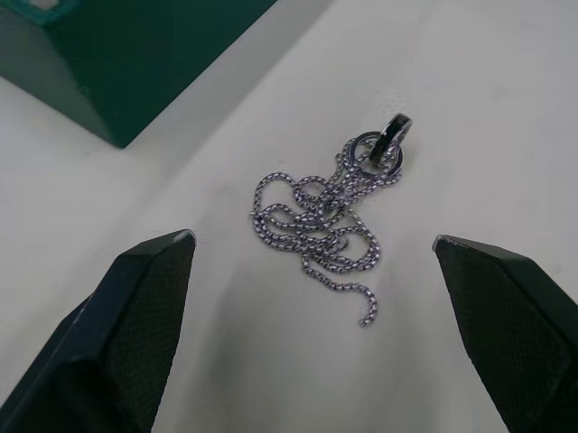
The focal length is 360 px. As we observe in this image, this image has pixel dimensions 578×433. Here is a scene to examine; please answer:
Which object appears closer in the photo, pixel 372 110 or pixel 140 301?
pixel 140 301

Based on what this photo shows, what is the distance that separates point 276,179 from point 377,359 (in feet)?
0.24

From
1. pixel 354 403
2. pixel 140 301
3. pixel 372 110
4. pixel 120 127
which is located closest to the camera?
pixel 140 301

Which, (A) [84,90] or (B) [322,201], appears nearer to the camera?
(A) [84,90]

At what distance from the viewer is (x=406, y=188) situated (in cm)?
14.1

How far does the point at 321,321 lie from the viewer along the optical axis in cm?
11.5

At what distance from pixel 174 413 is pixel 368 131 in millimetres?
126

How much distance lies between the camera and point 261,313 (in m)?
0.12

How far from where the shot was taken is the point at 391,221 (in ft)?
0.44

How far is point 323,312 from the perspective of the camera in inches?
4.60

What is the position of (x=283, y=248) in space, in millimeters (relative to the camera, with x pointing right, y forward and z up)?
(-1, 125, -12)

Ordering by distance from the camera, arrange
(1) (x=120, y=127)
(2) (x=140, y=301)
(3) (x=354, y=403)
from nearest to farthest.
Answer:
(2) (x=140, y=301)
(3) (x=354, y=403)
(1) (x=120, y=127)

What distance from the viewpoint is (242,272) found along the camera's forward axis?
0.12 meters

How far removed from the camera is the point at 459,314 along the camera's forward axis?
3.53 inches

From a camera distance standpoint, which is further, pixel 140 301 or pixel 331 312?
pixel 331 312

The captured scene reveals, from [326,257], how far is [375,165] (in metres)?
0.04

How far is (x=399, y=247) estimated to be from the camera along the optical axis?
129 mm

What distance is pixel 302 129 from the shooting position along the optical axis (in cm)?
15.1

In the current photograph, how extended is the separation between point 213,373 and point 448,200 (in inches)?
4.21

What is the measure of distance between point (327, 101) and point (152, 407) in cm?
13.4

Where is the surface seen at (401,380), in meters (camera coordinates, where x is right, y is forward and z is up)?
(0.035, 0.107, -0.050)

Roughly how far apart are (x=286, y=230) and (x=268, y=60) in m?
0.09

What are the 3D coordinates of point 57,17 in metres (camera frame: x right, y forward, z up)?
(-0.060, 0.091, 0.052)
